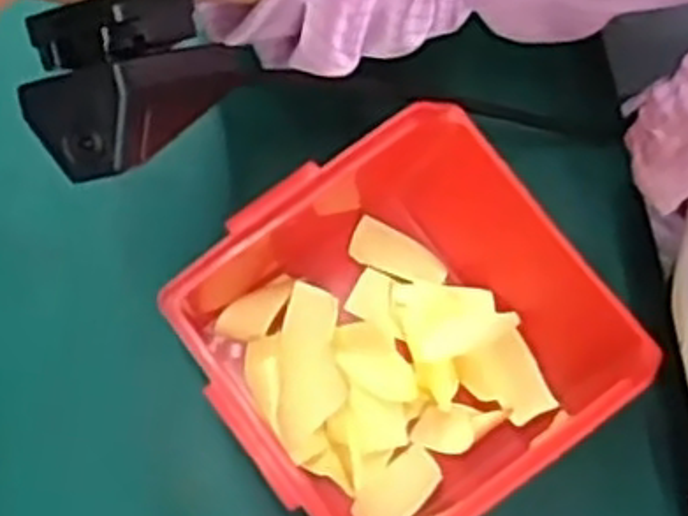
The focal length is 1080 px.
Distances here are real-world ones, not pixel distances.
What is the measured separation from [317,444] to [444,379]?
5.3cm

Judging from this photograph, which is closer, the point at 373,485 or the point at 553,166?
the point at 373,485

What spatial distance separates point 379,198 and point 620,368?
4.45 inches

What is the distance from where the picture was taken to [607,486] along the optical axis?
0.421m

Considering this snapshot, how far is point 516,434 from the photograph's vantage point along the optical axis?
1.340 ft

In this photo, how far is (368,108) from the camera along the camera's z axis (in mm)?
450

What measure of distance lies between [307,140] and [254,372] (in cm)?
10.3

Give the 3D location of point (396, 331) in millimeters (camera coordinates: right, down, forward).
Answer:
(20, 28, 415)

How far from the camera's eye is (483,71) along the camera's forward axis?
45.3 cm

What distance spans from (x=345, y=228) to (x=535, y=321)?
3.23 inches

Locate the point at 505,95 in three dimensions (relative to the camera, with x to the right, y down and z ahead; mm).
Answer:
(67, -67, 456)

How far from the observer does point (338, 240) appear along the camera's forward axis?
43.0 cm

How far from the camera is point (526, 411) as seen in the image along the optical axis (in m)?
0.414

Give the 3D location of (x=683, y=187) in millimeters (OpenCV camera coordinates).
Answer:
(102, -21, 334)

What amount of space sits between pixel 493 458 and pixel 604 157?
0.134m

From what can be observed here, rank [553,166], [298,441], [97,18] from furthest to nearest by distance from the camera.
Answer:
[553,166] > [298,441] > [97,18]

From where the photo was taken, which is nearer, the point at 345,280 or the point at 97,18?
the point at 97,18

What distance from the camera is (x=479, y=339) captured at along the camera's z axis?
0.406 meters

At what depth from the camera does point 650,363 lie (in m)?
0.380

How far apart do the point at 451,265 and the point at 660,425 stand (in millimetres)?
99

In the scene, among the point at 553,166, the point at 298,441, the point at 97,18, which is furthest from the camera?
the point at 553,166

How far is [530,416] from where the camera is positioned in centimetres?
41.5
